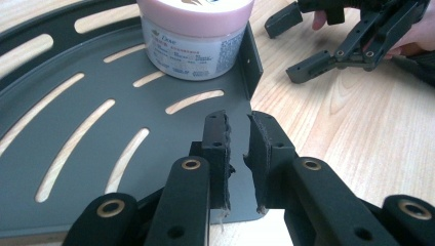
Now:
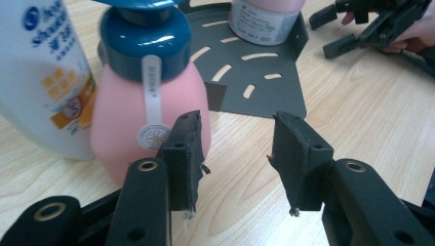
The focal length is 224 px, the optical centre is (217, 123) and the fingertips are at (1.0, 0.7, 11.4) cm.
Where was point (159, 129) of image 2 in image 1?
out of view
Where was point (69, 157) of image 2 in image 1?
out of view
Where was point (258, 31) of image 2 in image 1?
[185, 64]
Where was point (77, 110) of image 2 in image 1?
out of view
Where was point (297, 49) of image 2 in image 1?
[250, 80]
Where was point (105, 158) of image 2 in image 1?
out of view
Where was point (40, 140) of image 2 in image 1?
out of view
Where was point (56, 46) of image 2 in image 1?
out of view
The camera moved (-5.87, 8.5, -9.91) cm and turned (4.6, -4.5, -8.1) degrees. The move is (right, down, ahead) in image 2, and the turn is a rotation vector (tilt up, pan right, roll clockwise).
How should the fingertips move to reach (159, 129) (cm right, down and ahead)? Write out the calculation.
Match in image 1: out of view, so can't triangulate
Depth by eye ≈ 9.3 cm
Right of the camera = (x - centre x) · depth / focal length = (159 - 217) · 9.3 / 224 = -2.4 cm
Down from the camera = (y - centre y) · depth / focal length = (129 - 123) · 9.3 / 224 = 0.2 cm
Offset = (right, down, depth) - fingertips = (-2.4, 0.2, 9.3) - (1.0, 0.7, 11.4) = (-3.4, -0.5, -2.1) cm
Between the fingers? maybe
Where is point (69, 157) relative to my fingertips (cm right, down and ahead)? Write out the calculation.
Match in image 1: out of view, so can't triangulate
Depth by eye ≈ 16.4 cm
Right of the camera ≈ -11.0 cm
Down from the camera ≈ 2.5 cm
Offset = (right, down, depth) - fingertips = (-11.0, 2.5, 16.4) - (1.0, 0.7, 11.4) = (-12.0, 1.8, 5.0) cm
Between the fingers? no
